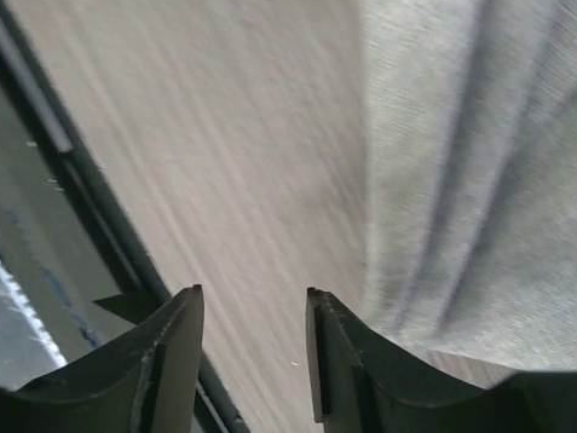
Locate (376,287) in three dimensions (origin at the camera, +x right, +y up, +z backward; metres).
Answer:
(0.035, -0.028, -0.190)

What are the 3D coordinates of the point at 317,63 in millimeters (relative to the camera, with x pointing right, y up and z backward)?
(10, 52, -165)

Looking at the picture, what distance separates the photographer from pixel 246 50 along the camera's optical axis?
0.18m

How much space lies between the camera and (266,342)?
0.23 m

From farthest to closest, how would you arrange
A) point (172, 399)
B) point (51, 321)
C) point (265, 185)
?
point (51, 321) → point (265, 185) → point (172, 399)

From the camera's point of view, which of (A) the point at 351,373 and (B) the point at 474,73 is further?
(B) the point at 474,73

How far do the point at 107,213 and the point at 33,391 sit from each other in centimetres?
21.4

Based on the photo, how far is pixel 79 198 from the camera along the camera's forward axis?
26.9 cm

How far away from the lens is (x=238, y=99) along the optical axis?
18.6 cm

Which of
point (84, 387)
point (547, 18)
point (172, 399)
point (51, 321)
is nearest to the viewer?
point (84, 387)

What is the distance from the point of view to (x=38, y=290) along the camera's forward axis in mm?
321

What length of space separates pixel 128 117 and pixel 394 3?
128 mm

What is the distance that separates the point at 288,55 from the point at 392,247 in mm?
79

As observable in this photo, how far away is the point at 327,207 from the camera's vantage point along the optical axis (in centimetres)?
18.7

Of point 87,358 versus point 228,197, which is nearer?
point 87,358

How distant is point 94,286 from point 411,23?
23.3 centimetres

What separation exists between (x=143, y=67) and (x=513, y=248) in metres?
0.16

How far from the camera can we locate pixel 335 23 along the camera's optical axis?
0.516 feet

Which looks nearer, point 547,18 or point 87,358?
point 87,358

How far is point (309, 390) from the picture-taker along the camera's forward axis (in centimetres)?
23.4

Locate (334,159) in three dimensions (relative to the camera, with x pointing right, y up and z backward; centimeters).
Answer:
(1.7, 2.1, -17.7)

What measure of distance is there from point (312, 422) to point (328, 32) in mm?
187

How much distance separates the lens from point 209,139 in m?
0.20
